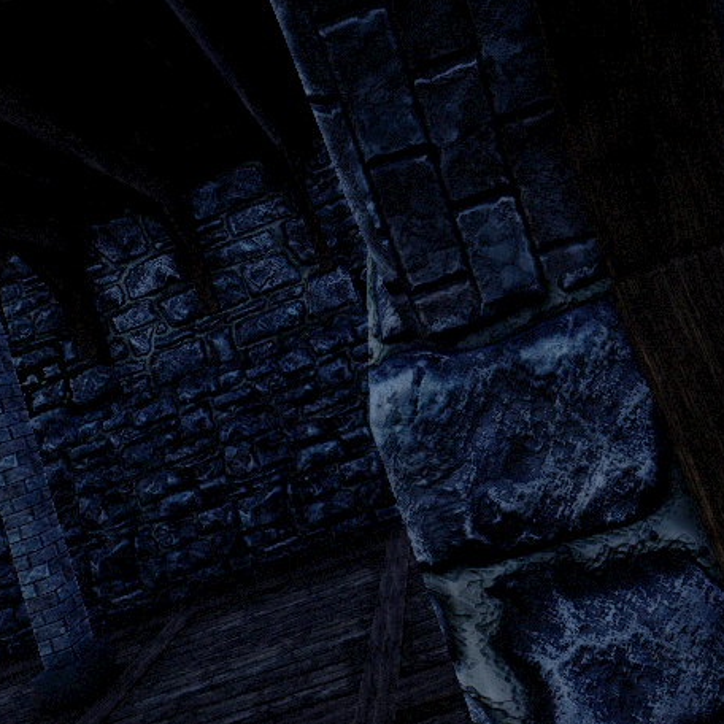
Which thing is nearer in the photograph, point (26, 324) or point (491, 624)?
point (491, 624)

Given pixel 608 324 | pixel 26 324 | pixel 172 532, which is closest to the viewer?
pixel 608 324

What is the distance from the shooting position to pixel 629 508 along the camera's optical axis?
4.12ft

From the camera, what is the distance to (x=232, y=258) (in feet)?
26.3

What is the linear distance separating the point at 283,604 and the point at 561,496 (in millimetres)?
5769

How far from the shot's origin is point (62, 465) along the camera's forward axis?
8.19 m

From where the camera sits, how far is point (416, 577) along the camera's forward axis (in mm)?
5636

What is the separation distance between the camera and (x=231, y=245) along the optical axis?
26.3 feet

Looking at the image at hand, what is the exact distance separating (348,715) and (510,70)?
13.7 ft

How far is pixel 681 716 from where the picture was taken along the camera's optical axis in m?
1.26

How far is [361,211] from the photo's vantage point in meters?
1.28

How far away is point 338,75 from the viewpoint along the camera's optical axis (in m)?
1.13

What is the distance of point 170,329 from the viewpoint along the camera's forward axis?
26.9ft

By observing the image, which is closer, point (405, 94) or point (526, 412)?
point (405, 94)

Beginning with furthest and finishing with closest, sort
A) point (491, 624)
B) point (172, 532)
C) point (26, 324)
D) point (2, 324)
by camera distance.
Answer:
point (26, 324), point (172, 532), point (2, 324), point (491, 624)

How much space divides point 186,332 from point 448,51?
765cm

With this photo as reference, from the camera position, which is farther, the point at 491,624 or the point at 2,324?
the point at 2,324

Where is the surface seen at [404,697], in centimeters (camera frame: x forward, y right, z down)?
(378, 31, 233)

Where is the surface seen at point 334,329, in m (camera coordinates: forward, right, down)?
(7.79, -0.41, -0.53)

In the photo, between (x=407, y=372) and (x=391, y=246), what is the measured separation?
0.33 meters

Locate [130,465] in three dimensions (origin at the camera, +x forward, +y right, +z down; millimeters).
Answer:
(7931, -3409, 1500)

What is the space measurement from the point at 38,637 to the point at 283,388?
12.6ft

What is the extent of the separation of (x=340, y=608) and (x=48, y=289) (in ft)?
22.5
